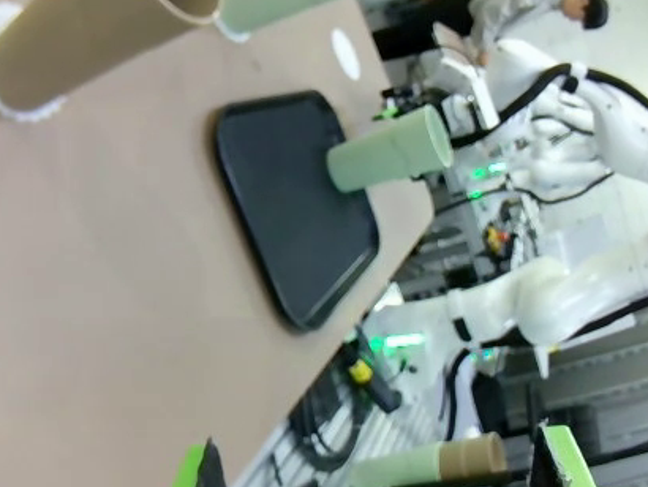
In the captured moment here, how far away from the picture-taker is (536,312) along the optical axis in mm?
992

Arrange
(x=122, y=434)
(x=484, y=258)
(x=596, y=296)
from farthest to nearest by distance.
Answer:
(x=484, y=258) > (x=596, y=296) > (x=122, y=434)

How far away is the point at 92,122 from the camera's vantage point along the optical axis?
0.432 metres

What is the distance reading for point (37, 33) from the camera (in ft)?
1.012

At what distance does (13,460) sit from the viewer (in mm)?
295

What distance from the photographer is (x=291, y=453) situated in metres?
0.795

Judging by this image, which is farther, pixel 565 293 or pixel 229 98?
pixel 565 293

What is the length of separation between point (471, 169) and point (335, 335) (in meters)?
2.242

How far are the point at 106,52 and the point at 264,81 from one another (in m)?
0.410

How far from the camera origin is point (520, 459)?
11.850 ft

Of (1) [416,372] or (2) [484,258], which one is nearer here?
(1) [416,372]

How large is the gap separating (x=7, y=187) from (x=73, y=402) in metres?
0.149

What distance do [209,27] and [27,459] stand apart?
1.643 ft

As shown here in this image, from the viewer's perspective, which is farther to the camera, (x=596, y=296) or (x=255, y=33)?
(x=596, y=296)

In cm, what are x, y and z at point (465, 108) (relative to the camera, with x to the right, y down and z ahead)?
(21.5, -20.6, 84.7)

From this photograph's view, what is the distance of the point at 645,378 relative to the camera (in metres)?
4.029

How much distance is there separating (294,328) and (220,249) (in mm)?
134

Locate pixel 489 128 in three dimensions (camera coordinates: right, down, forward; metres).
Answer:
(0.254, -0.178, 0.858)

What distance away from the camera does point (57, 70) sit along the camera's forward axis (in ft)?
1.075

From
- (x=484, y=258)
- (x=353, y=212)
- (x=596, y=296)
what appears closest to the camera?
(x=353, y=212)

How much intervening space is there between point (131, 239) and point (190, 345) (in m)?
0.101

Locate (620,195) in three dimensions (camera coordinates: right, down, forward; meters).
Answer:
(2.283, -0.379, 4.054)

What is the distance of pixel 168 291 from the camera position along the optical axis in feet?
1.524
